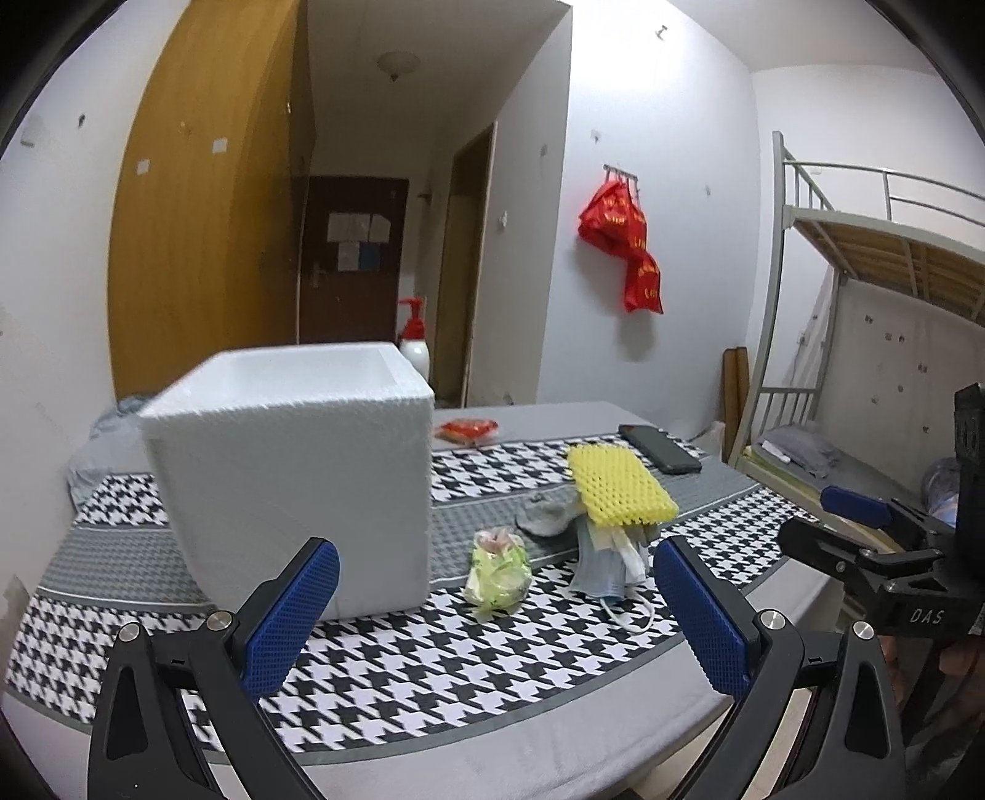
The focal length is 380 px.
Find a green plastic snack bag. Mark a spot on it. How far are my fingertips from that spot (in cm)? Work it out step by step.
Where the fingertips would meet: pixel (494, 527), depth ≈ 13.1 cm
Green plastic snack bag: pixel (497, 584), depth ≈ 25.9 cm
Ahead = object depth - fingertip depth = 25.9 - 13.1 = 12.8 cm
Right of the fingertips ≈ 0.2 cm
Down from the fingertips ≈ 7.9 cm
Straight-line distance = sqrt(ahead^2 + right^2 + down^2) = sqrt(12.8^2 + 0.2^2 + 7.9^2) = 15.0 cm
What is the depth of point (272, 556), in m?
0.192
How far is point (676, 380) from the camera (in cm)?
194.5
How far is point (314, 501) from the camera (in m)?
0.192
